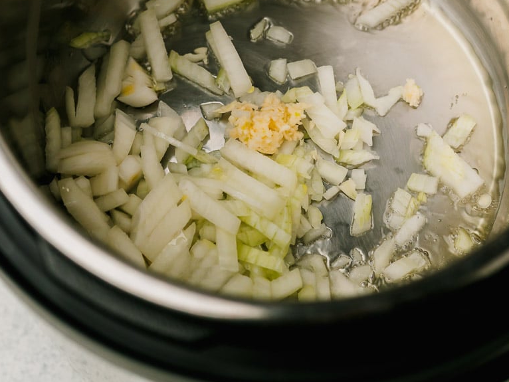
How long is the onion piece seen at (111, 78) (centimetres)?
approx. 3.9 cm
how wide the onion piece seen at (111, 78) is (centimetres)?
approx. 1.2 cm
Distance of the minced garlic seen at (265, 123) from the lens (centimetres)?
approx. 39.0 cm
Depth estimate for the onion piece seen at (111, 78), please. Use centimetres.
approx. 41.3 cm
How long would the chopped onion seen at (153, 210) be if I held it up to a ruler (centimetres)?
approx. 3.2 cm
